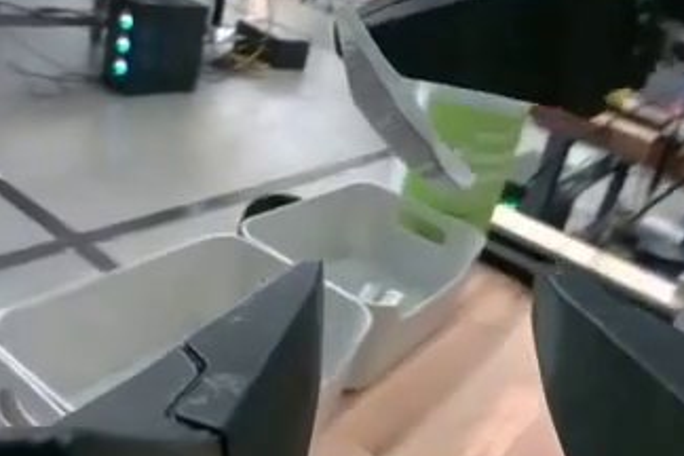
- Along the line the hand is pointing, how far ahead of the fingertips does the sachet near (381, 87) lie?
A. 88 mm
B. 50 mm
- A. 88 mm
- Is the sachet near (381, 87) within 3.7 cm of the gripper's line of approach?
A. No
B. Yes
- B. Yes
